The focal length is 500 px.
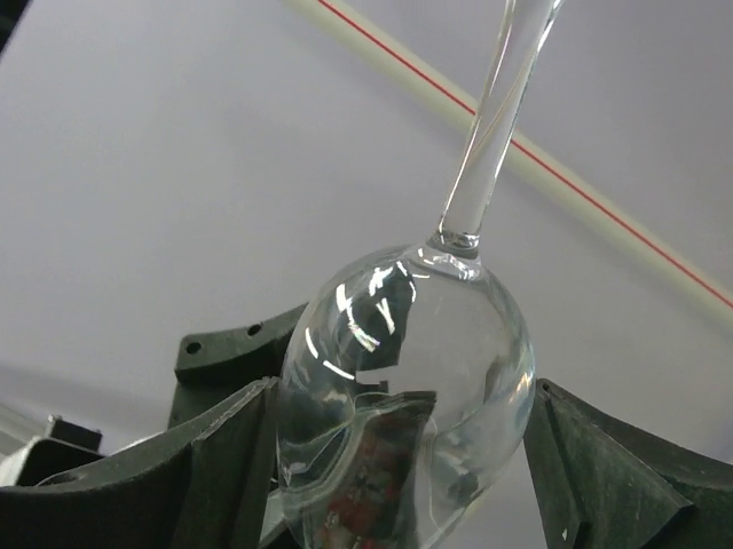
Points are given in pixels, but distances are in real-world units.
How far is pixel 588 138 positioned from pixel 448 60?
16.7 centimetres

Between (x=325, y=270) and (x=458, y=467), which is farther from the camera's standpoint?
(x=325, y=270)

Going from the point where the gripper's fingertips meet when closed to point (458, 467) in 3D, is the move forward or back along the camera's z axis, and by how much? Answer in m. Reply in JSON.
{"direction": "back", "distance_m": 0.023}

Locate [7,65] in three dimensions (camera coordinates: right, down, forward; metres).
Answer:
(-0.356, -0.208, 0.527)

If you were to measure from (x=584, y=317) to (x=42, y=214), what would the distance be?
1.998 feet

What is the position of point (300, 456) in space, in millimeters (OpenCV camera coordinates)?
(-17, 47, 130)

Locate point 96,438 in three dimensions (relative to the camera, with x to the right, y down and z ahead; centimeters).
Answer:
(-12.0, 7.4, 23.1)

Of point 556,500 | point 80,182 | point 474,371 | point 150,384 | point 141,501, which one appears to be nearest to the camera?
point 141,501

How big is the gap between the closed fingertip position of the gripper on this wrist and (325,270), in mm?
414

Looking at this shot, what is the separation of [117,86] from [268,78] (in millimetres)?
153

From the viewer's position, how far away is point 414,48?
1.587 feet

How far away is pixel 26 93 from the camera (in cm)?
53.2

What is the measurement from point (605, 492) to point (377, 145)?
475 millimetres

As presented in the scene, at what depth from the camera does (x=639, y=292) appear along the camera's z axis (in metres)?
0.544

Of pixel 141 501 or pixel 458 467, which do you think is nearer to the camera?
pixel 141 501

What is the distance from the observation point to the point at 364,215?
0.539 metres

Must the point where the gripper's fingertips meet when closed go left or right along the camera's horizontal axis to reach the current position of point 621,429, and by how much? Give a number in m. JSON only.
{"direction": "right", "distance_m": 0.036}

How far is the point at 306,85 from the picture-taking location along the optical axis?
511 mm

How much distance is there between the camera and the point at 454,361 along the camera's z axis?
122 mm

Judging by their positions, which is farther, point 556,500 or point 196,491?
point 556,500

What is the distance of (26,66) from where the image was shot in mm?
526

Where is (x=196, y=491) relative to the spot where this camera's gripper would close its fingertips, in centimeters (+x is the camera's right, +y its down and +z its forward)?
(-3.8, 0.6, -6.8)

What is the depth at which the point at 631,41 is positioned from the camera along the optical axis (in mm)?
475

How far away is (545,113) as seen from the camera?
49.8 centimetres

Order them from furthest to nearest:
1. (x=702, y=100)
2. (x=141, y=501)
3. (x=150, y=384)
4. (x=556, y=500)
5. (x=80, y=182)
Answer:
1. (x=150, y=384)
2. (x=80, y=182)
3. (x=702, y=100)
4. (x=556, y=500)
5. (x=141, y=501)

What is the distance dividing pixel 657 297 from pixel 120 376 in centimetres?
63.2

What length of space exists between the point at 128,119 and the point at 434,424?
0.523 m
